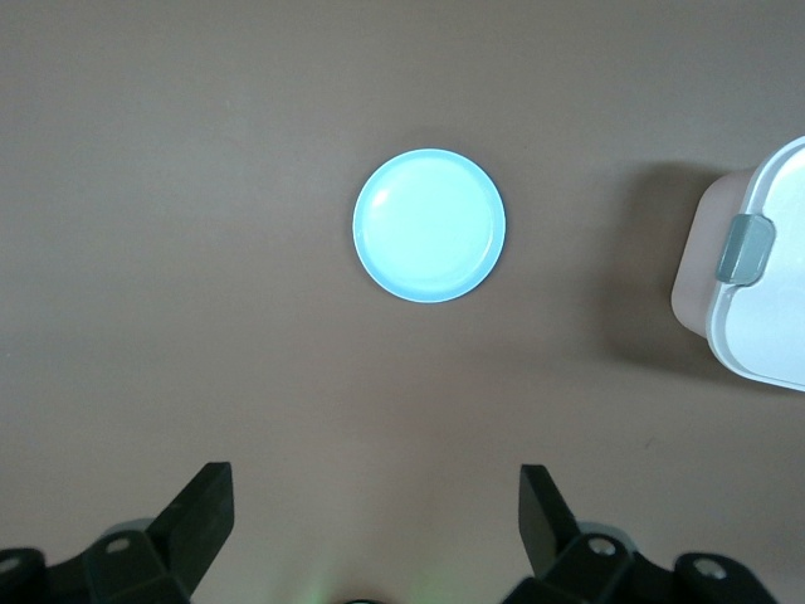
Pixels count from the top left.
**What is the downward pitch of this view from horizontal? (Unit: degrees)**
80 degrees

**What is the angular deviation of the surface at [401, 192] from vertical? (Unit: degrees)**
89 degrees

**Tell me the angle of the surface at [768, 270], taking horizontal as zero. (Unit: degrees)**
6 degrees

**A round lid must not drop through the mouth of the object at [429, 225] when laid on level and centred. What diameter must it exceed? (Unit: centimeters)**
16.8cm

